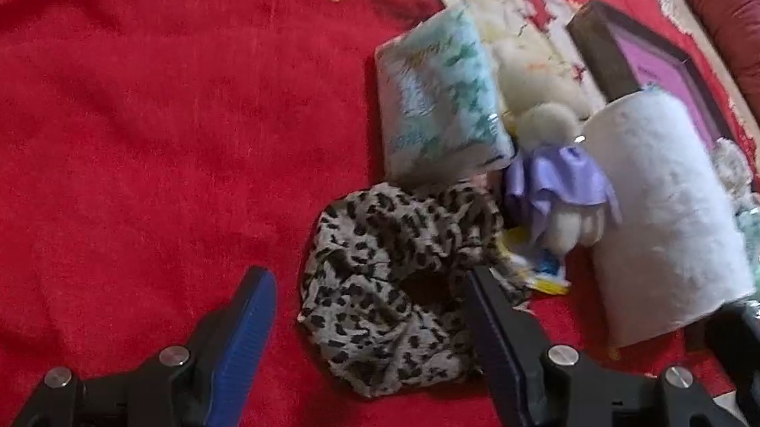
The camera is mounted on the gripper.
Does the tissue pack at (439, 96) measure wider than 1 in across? Yes.
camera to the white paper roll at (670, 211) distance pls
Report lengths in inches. 6.3
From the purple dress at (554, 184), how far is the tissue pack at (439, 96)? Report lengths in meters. 0.060
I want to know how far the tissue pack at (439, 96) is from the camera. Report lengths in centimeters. 16.6
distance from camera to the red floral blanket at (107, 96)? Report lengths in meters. 0.147
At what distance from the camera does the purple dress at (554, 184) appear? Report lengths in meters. 0.158
